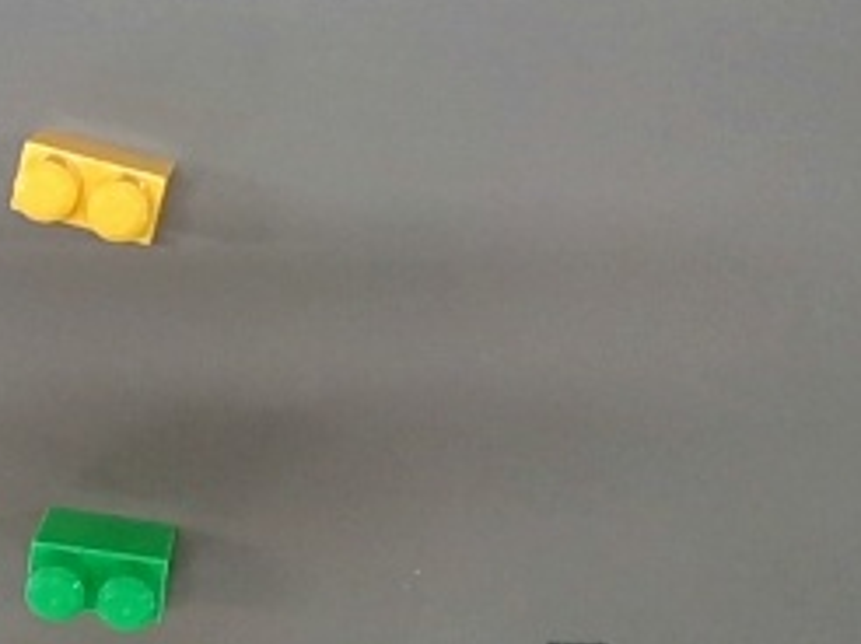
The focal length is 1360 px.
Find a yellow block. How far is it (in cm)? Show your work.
Position in the image: (96, 187)
Opposite edges: (17, 168), (159, 205)
Span in pixels = sqrt((159 - 17)^2 + (205 - 168)^2) = 147 px
Real span ≈ 6.2 cm
Depth = focal length * real span / span in pixels = 1360 * 6.2 / 147 = 57.4 cm
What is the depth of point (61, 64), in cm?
60.4
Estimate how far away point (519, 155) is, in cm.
60.4
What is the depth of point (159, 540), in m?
0.627
